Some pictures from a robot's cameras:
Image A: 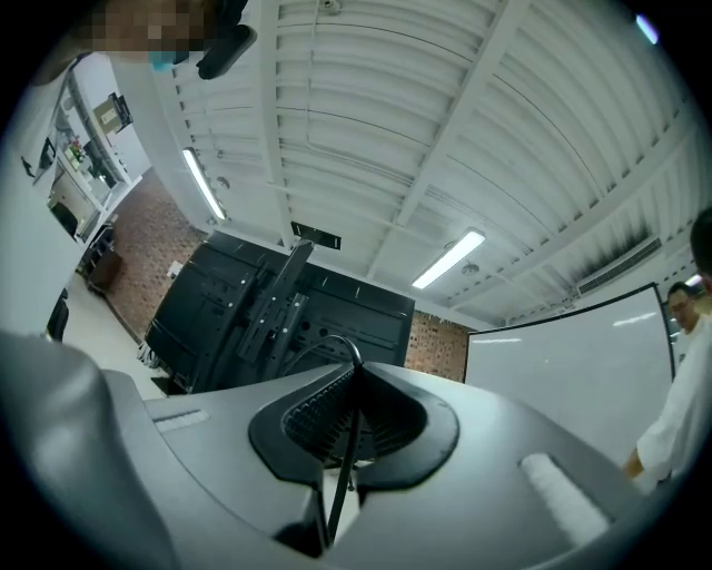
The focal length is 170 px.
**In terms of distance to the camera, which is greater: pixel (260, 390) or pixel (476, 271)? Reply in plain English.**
Pixel (476, 271), it's more distant.

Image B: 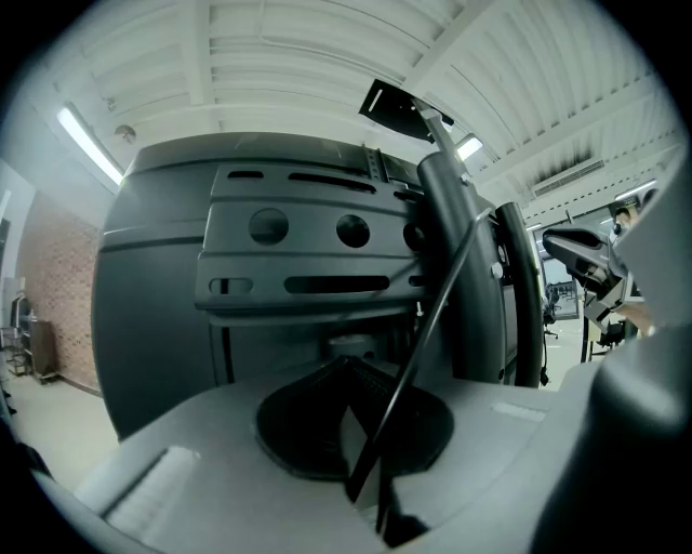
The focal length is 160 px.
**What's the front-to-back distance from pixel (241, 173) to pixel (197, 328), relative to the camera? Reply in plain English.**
About 0.04 meters.

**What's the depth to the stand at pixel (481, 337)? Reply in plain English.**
Roughly 0.11 meters from the viewpoint.

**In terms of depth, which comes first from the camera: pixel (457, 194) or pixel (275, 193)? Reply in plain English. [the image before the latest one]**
Pixel (457, 194).

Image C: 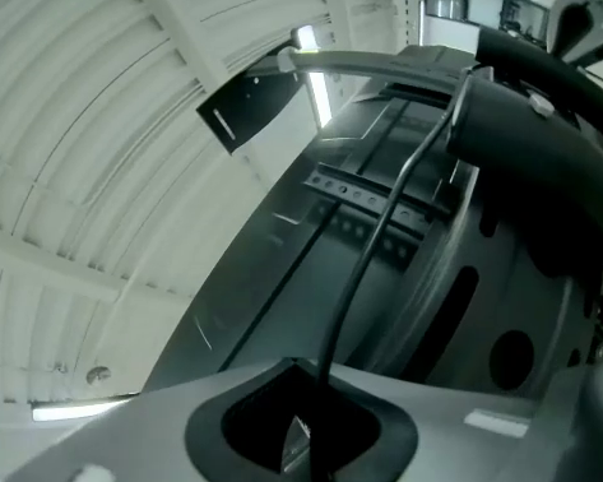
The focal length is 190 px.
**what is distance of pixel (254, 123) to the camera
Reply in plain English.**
The camera is 0.34 meters from pixel (254, 123).

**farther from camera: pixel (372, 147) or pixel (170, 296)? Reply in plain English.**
Pixel (170, 296) is further.

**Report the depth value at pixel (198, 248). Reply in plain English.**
About 1.61 meters.

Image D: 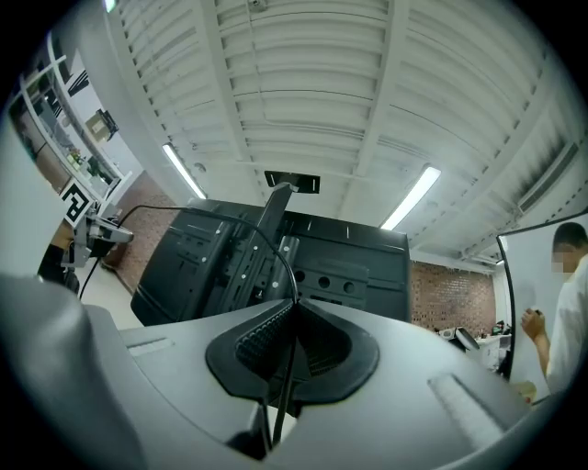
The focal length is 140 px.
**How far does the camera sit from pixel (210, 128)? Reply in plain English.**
Roughly 1.40 meters from the viewpoint.

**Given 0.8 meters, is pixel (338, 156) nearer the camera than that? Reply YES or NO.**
NO

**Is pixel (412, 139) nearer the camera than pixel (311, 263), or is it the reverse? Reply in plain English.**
Pixel (311, 263) is nearer the lens.

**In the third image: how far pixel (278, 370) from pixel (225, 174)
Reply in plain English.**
I'd say 1.71 meters.

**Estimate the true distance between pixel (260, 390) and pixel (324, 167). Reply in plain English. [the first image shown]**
Roughly 1.92 meters in a straight line.

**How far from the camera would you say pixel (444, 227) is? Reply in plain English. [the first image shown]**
That's 1.74 meters.

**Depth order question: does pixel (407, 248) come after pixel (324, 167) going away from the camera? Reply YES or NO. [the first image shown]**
YES

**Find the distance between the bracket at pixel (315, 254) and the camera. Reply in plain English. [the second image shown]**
Depth: 0.12 meters.

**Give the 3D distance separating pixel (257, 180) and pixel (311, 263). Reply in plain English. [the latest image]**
approx 2.12 meters

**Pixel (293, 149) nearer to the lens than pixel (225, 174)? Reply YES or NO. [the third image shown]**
NO

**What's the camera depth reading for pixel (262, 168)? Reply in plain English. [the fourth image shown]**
Roughly 1.93 meters from the viewpoint.

